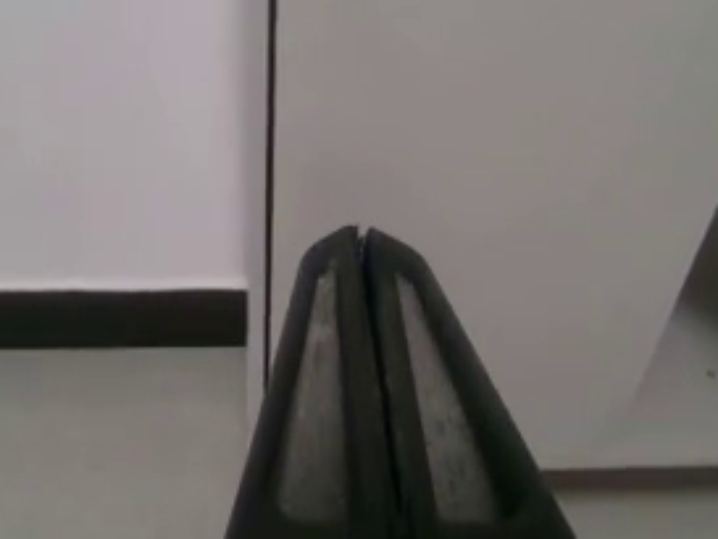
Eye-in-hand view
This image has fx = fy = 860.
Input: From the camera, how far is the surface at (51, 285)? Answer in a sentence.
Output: Its depth is about 90.6cm.
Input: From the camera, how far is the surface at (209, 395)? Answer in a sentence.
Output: Its depth is about 91.6cm.
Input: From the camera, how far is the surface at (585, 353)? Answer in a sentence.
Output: Its depth is about 62.2cm.
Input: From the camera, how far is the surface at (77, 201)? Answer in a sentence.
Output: Its depth is about 85.0cm.
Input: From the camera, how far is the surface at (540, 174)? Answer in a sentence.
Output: Its depth is about 51.6cm.
